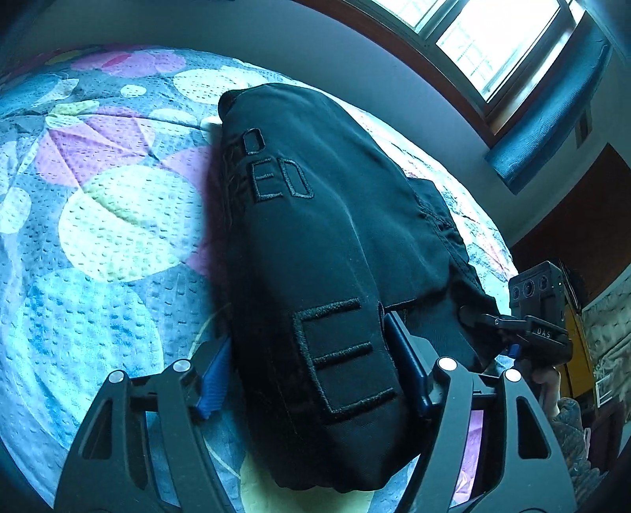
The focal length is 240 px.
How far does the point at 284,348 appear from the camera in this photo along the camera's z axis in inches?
3.00

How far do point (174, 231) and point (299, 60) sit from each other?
24.83 inches

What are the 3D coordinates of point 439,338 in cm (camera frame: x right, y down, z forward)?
(10.0, 6.7, 17.1)

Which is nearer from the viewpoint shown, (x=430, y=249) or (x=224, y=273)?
(x=224, y=273)

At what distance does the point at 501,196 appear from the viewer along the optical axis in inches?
47.02

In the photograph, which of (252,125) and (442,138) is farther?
(442,138)

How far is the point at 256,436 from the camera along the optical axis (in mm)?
85

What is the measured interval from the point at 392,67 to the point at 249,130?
0.702 m

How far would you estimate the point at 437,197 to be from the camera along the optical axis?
0.257m

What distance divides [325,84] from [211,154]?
566 millimetres

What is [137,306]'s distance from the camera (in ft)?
0.330

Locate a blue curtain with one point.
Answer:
[552, 107]

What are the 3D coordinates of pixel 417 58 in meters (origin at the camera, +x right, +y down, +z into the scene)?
(0.327, -0.627, 0.533)

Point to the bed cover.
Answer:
[98, 221]

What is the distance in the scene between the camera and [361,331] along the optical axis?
0.265 feet

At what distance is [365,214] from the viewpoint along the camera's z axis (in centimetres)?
15.4

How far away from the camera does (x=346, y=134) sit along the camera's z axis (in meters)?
0.194

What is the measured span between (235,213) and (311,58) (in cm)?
65.0

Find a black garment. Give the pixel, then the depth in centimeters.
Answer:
(315, 237), 9.9 centimeters
